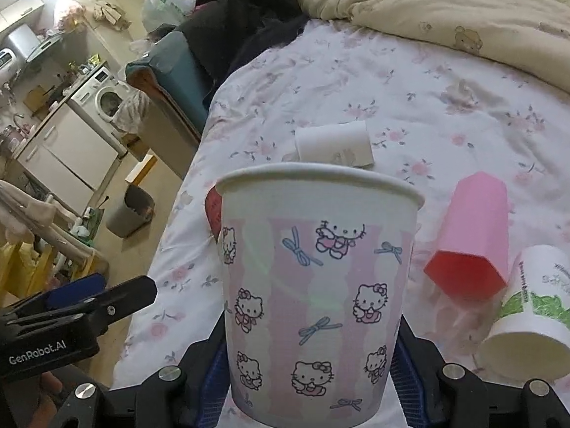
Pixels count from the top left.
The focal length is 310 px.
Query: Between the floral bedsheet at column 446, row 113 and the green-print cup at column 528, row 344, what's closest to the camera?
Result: the green-print cup
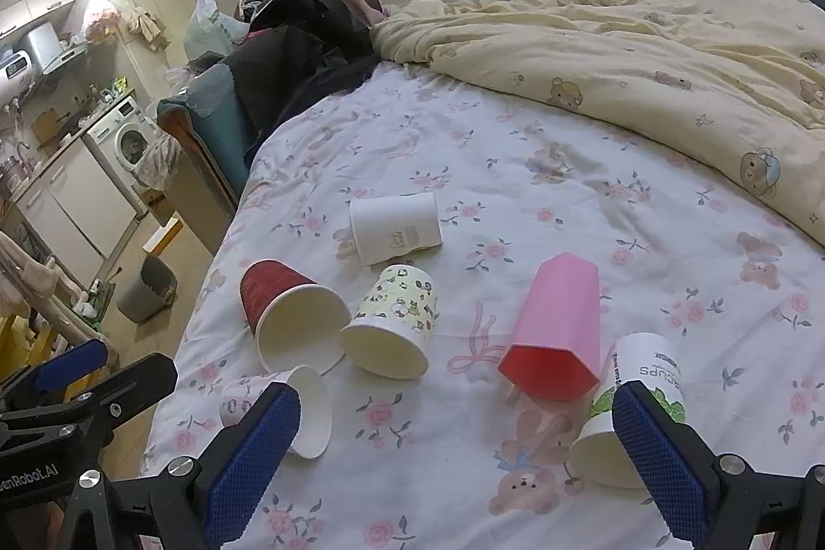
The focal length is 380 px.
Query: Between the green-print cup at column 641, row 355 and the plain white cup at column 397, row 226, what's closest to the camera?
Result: the green-print cup
